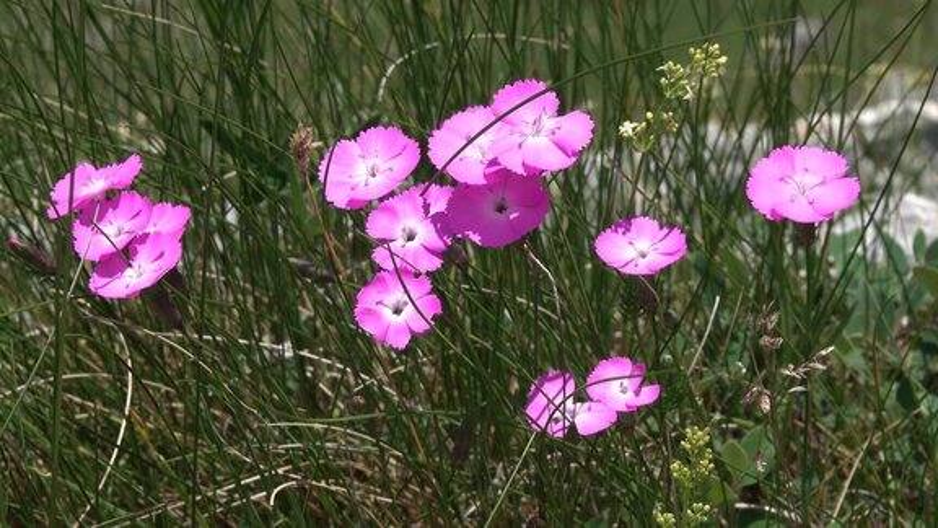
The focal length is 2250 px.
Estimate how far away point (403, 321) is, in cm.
48.0
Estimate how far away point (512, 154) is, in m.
0.46
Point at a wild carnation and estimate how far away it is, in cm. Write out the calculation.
Position in the image: (802, 184)
Edge pixels: (746, 186), (859, 184)
Size in pixels = sqrt((859 - 746)**2 + (186 - 184)**2) = 113 px
Actual size ~ 2.4 cm
Depth = focal length * actual size / size in pixels = 2250 * 2.4 / 113 = 47.8 cm
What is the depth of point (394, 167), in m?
0.49
